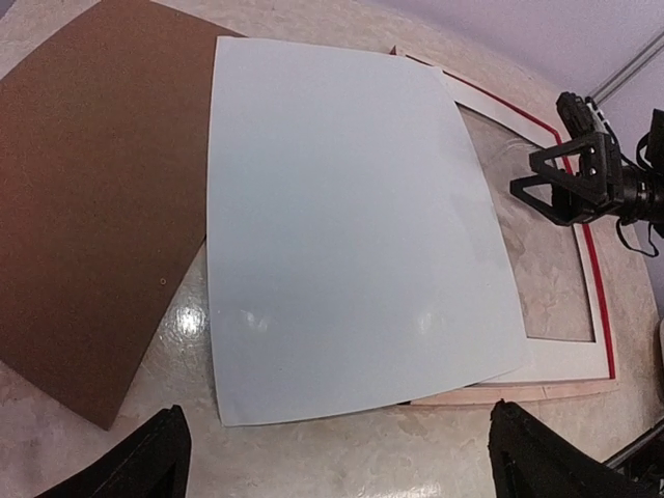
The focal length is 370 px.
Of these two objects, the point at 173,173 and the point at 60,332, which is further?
the point at 173,173

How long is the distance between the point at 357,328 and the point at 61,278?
0.229 meters

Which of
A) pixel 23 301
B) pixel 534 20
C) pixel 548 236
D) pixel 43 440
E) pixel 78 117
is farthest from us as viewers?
pixel 534 20

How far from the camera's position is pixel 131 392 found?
20.8 centimetres

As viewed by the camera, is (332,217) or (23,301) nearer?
(23,301)

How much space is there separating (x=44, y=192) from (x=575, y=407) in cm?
57.2

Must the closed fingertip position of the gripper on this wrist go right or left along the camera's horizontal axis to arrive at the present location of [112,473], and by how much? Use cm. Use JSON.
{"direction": "left", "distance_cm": 4.8}

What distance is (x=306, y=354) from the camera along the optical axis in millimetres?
261

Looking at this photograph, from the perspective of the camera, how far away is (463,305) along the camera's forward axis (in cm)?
31.9

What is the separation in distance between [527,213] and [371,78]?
25.8cm

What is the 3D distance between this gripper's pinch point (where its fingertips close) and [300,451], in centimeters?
16.7

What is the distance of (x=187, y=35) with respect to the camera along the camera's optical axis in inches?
13.63

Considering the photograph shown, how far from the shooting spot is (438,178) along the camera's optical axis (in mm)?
378

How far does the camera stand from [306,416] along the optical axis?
242 millimetres

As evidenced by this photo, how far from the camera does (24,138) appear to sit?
0.237m

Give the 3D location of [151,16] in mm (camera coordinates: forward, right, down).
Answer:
(343, -219, -282)

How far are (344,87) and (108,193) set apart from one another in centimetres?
27.5

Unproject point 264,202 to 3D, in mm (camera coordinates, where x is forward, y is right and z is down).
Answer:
(299, -57, -39)

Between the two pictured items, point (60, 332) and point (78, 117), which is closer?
point (60, 332)

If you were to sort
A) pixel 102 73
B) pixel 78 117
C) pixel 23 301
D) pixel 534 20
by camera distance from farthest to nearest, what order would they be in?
1. pixel 534 20
2. pixel 102 73
3. pixel 78 117
4. pixel 23 301

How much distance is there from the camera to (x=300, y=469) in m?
0.226

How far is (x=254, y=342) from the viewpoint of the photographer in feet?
0.826

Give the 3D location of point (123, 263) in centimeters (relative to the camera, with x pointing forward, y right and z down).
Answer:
(23.7, -15.2, 1.0)

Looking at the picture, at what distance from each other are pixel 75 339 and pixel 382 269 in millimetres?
248

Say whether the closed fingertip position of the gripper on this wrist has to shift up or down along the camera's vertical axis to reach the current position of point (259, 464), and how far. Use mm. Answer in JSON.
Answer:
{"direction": "down", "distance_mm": 96}

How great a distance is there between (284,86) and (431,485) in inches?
15.86

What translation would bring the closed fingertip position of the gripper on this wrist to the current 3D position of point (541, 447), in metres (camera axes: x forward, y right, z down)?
(-0.029, 0.046, -0.006)
